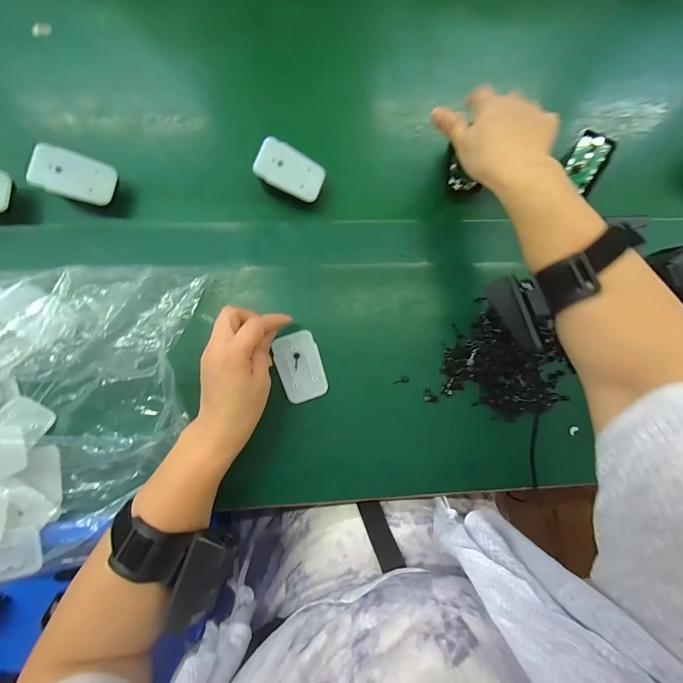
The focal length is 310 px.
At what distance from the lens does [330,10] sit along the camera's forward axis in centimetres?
52.6

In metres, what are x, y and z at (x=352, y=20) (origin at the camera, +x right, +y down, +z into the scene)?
(0.019, -0.567, 0.542)

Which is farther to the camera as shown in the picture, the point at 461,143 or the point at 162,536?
the point at 461,143

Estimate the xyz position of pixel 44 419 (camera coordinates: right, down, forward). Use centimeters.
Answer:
(-28.2, 7.4, 29.2)

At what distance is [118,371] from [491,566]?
13.99 inches

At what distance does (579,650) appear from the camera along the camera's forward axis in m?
0.15

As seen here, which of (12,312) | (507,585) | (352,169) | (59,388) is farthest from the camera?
(352,169)

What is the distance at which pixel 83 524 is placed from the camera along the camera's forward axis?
278 millimetres

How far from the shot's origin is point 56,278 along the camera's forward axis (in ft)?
0.96

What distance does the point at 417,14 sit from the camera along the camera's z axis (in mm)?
542

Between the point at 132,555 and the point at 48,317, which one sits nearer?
the point at 132,555

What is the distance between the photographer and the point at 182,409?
301 millimetres

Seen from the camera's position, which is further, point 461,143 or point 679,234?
point 679,234

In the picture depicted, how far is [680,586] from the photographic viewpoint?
0.478 feet

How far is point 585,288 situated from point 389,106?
620 millimetres

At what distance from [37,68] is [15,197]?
847mm

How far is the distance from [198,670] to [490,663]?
0.601 ft

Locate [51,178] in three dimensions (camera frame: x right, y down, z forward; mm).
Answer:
(-276, -155, 293)

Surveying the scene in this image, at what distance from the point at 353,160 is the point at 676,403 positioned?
704 mm

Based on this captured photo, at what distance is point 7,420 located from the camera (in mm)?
283

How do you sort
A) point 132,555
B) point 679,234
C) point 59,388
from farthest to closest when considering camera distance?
point 679,234, point 59,388, point 132,555

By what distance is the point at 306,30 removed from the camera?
533 millimetres

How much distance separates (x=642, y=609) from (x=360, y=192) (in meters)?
0.77
